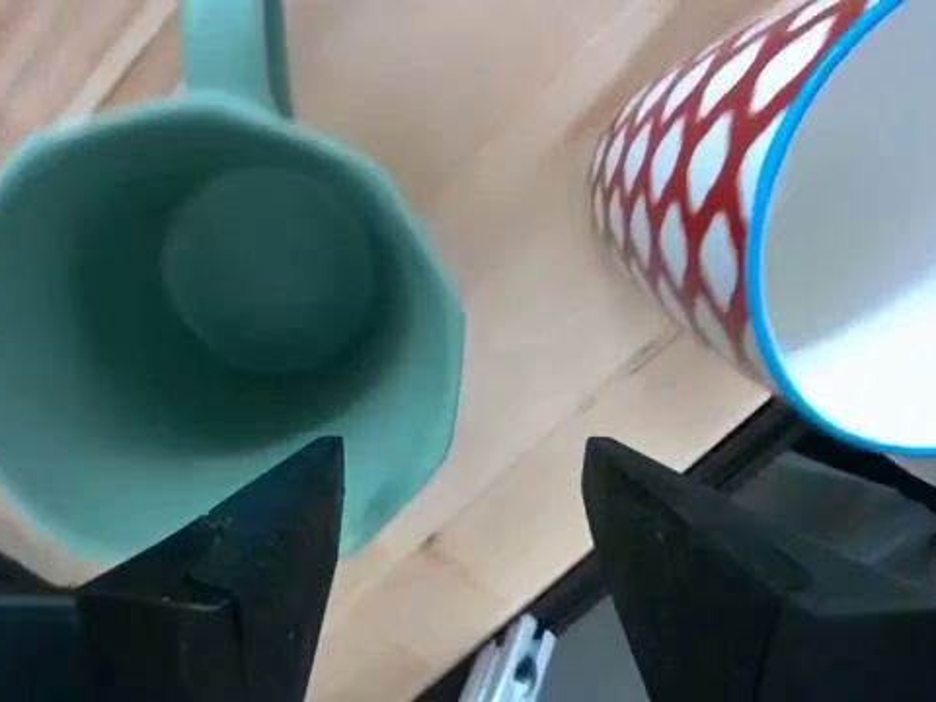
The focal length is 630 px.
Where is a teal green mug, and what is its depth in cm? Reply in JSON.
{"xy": [201, 311], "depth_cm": 20.0}
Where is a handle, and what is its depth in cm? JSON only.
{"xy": [244, 39], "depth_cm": 10.3}
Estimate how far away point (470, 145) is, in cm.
19.3
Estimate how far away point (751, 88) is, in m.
0.107
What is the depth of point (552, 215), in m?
0.202
